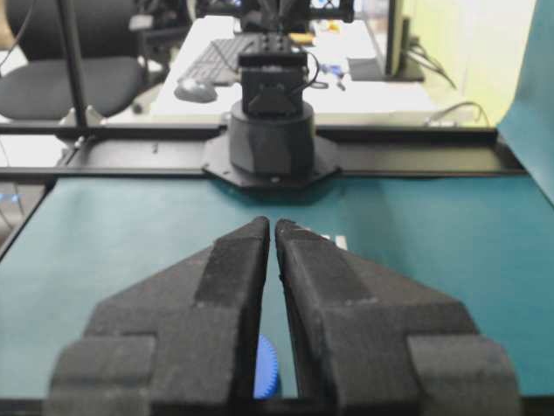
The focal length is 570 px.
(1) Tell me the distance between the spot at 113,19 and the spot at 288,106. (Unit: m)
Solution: 1.9 m.
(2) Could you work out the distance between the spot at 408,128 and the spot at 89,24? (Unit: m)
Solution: 1.9 m.
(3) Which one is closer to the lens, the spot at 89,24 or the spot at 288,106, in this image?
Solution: The spot at 288,106.
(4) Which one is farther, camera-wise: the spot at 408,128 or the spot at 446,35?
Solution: The spot at 446,35.
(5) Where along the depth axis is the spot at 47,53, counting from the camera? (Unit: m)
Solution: 2.5 m.
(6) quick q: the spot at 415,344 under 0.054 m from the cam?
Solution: Nope.
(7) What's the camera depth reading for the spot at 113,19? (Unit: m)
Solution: 2.4 m.
